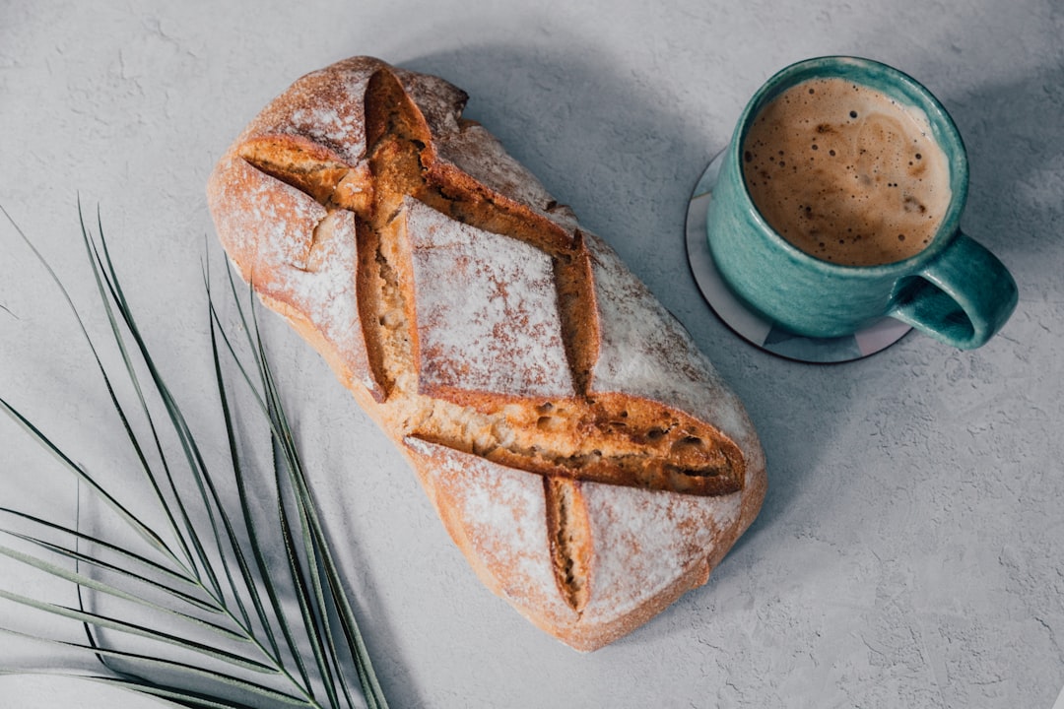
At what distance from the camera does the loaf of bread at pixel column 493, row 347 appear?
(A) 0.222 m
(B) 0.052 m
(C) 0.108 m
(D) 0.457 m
D
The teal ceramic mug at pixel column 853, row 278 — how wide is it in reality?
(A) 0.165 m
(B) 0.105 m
B
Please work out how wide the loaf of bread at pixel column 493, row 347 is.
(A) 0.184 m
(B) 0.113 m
B
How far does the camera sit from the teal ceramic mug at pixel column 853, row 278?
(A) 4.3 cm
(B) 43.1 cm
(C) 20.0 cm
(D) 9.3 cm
B
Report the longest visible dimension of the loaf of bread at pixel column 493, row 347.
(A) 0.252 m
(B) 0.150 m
A
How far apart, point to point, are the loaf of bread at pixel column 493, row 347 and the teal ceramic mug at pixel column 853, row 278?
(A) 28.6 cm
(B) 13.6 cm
B
